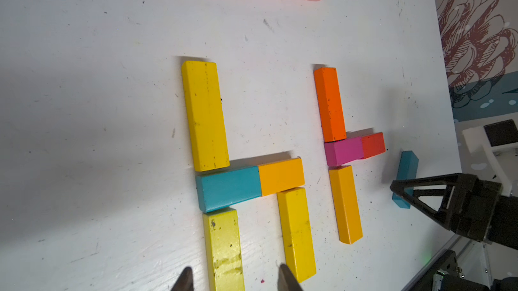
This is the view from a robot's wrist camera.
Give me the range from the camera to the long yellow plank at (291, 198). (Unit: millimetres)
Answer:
Roughly 230 mm.
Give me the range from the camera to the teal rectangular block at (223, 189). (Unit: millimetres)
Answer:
Roughly 191 mm.
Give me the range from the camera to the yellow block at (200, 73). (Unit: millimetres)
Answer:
Roughly 189 mm.
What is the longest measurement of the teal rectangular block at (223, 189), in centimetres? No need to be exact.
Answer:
My estimate is 6 cm.
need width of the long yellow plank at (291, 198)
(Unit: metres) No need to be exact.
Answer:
Looks like 0.03 m.
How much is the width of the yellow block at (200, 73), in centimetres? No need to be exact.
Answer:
Roughly 3 cm.
